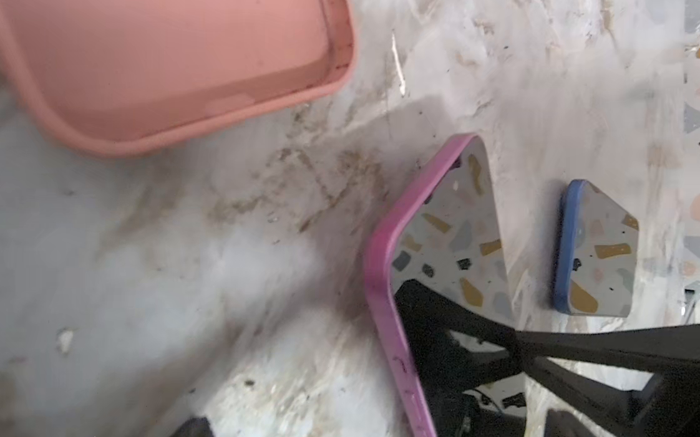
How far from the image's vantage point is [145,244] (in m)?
0.090

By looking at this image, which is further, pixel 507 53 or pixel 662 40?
pixel 662 40

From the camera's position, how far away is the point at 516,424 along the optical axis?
0.169 metres

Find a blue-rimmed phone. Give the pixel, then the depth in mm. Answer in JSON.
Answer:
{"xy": [593, 249], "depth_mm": 238}

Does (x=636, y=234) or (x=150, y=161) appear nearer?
(x=150, y=161)

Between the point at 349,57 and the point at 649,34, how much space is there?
1.162 feet

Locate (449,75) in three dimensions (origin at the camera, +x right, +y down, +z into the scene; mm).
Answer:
(38, -51, 154)

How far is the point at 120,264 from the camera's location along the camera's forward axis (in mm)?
88

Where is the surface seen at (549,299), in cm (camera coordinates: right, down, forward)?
(11.0, 4.1, 22.7)

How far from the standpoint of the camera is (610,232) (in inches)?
10.13

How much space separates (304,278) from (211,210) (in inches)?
1.25

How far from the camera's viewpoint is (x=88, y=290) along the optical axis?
8.4 centimetres

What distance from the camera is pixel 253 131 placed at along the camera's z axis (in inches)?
4.11

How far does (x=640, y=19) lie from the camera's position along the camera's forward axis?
0.316m

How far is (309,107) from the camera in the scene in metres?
0.115

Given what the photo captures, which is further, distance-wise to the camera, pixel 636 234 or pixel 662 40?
pixel 662 40

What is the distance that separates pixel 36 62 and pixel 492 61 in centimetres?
15.6

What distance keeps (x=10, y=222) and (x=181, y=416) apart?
50mm
